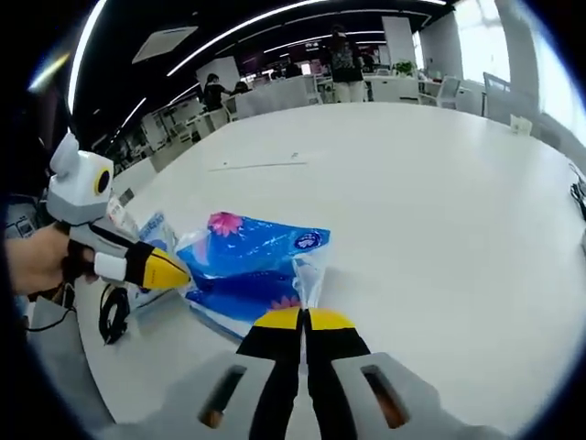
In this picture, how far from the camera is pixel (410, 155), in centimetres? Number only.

30.2

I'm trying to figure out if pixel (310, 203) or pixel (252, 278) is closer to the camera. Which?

pixel (252, 278)

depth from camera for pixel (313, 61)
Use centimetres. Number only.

229.8

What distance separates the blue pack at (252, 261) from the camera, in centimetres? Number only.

15.2

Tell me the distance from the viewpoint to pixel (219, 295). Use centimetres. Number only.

15.0

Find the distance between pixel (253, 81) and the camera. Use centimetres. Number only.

270.8

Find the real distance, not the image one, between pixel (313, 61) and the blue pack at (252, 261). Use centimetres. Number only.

340.3

